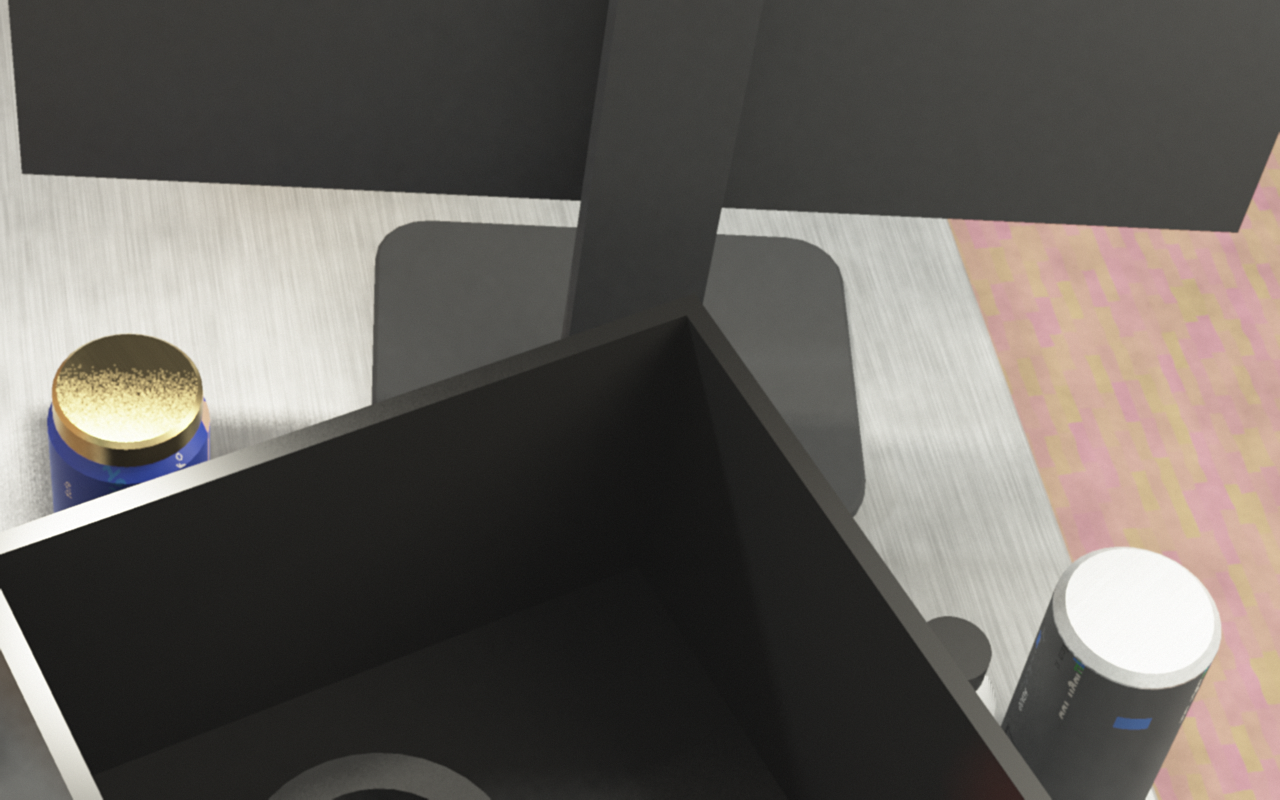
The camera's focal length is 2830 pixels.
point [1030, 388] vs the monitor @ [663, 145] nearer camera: the monitor @ [663, 145]
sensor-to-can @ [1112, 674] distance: 1073 millimetres
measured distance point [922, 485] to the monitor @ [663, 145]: 232 millimetres
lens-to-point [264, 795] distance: 1131 millimetres
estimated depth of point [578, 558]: 1192 millimetres
